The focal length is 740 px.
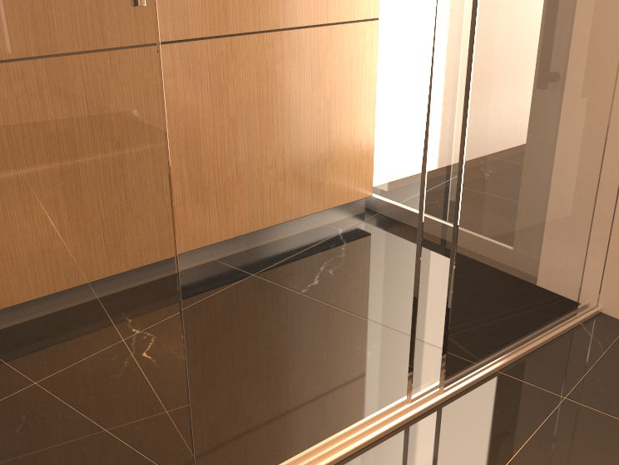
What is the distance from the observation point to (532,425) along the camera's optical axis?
7.00 ft

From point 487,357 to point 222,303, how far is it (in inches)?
40.4

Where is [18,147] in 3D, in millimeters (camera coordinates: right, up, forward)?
(-481, 141, 1228)

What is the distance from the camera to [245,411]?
2198 millimetres

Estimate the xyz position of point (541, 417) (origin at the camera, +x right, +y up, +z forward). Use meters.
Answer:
(0.69, -0.55, 2.17)

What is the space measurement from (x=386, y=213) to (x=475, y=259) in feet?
4.98

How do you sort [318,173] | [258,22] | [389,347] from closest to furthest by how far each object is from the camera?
[389,347] → [258,22] → [318,173]

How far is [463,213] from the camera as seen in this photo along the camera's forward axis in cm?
203

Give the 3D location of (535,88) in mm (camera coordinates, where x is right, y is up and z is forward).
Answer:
(628, 399, 2063)

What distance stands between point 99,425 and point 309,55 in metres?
2.01

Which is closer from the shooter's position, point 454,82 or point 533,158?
point 454,82

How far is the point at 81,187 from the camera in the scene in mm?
1320

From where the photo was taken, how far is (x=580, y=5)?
2.08 m

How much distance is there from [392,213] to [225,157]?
987 millimetres

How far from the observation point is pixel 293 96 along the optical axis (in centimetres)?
312

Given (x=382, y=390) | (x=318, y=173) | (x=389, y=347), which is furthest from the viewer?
(x=318, y=173)

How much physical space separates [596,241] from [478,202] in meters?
0.75

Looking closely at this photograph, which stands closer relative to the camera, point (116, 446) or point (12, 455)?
point (12, 455)

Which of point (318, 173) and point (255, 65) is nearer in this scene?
point (255, 65)

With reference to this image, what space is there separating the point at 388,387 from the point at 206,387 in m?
0.57

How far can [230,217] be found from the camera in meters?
3.10

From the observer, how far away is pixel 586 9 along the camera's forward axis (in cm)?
211

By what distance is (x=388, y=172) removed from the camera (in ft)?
11.7
